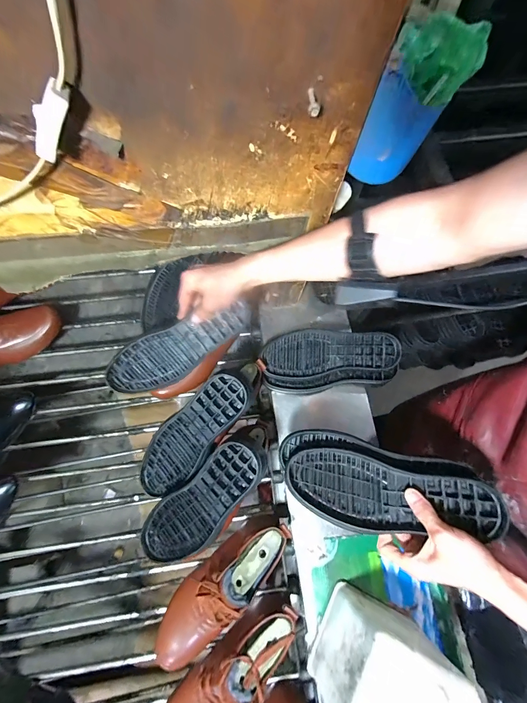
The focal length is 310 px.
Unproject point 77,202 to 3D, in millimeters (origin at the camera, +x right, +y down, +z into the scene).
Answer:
(-222, -178, 368)

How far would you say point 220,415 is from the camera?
1.812 ft

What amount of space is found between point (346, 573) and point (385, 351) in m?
0.446

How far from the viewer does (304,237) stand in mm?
415

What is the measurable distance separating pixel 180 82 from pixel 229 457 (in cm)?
46.5

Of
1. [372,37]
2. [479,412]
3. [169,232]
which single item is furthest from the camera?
[479,412]

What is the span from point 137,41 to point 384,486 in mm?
568

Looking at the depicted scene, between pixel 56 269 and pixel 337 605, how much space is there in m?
0.727

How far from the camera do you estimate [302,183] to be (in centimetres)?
38.6

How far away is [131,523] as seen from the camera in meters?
1.335

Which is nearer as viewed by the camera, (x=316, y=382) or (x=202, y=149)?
(x=202, y=149)

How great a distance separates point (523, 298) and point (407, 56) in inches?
35.71

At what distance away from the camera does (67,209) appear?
37.5cm

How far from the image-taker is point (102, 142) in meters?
0.302

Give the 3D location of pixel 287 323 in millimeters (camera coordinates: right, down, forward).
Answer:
(58, -66, 740)

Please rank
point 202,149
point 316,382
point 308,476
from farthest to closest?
point 316,382 → point 308,476 → point 202,149

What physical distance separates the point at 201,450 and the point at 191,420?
0.188 ft

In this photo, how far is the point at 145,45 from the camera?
0.777 feet

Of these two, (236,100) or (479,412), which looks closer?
(236,100)

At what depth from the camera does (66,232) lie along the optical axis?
409 millimetres

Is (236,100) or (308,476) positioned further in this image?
(308,476)

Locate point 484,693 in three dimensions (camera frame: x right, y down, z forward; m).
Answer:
(0.561, 0.867, 0.782)

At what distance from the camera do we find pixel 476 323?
97.1 centimetres
